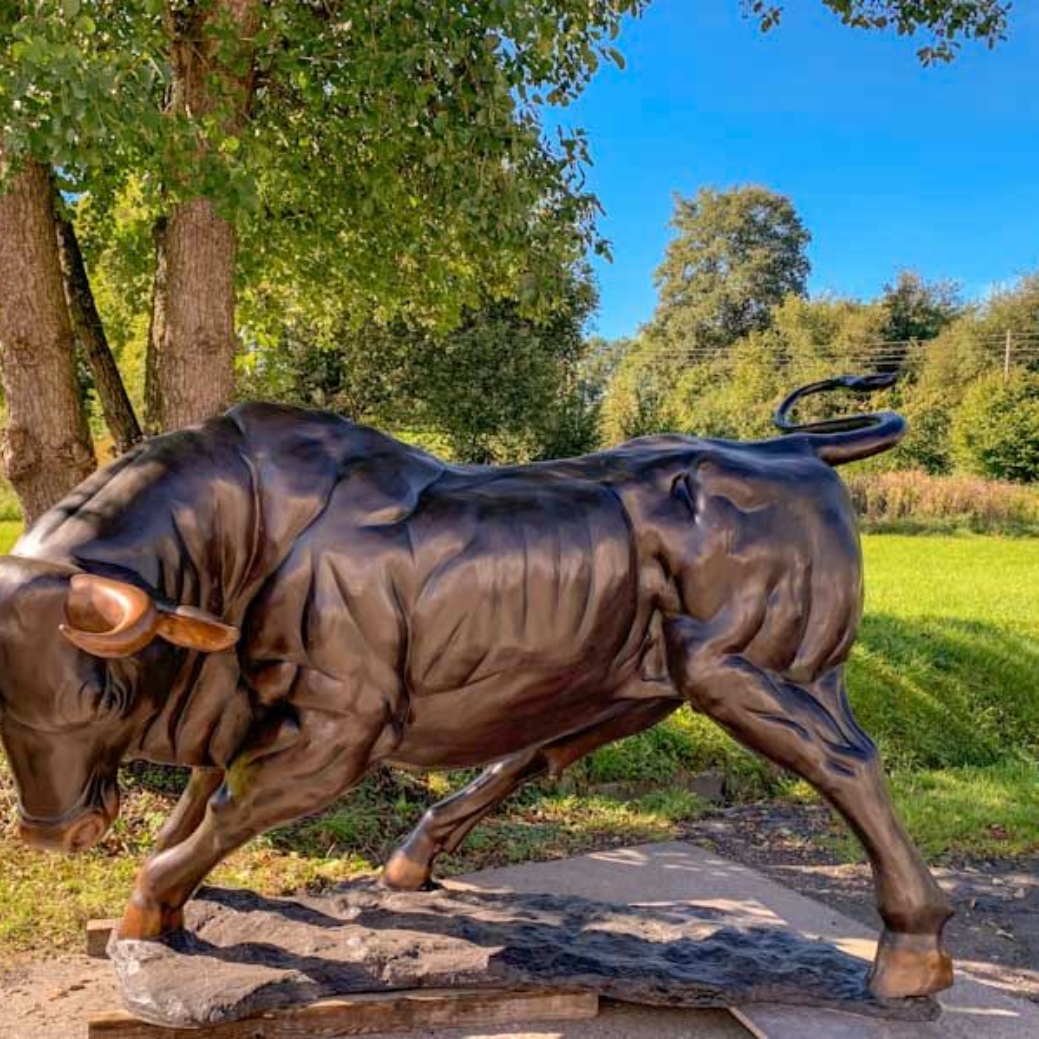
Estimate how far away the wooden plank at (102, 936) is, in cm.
335.0
